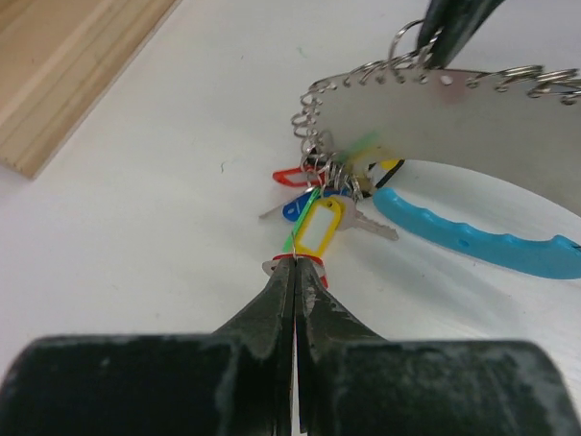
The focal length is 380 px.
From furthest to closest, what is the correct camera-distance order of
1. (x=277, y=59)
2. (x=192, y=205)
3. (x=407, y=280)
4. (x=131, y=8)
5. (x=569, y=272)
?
(x=131, y=8) → (x=277, y=59) → (x=192, y=205) → (x=407, y=280) → (x=569, y=272)

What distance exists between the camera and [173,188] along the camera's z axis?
0.309 m

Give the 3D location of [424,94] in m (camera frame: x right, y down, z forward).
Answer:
(0.050, -0.046, 0.138)

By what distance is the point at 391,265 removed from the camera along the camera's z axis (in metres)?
0.240

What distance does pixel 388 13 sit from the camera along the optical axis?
34.4cm

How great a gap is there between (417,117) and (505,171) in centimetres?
4.0

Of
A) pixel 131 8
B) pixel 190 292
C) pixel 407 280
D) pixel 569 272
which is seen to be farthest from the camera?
pixel 131 8

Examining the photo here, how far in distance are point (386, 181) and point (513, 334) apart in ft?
0.405

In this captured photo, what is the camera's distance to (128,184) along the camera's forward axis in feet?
1.057

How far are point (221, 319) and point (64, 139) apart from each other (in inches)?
9.80

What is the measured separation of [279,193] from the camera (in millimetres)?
283

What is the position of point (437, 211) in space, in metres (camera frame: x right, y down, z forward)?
(0.098, -0.004, 0.248)

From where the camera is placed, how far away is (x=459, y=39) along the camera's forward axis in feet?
0.380

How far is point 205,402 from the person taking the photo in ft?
0.099

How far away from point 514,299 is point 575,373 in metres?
0.046

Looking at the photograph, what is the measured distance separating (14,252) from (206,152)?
0.594ft

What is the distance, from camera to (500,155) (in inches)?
5.28

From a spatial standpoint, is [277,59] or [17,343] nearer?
[17,343]

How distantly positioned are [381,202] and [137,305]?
0.185 meters

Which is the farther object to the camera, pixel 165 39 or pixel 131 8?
pixel 165 39

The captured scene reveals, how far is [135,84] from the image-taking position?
38.0cm

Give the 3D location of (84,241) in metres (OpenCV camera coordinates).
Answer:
(-0.166, 0.019, 0.306)

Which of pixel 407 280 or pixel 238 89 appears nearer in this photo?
pixel 407 280
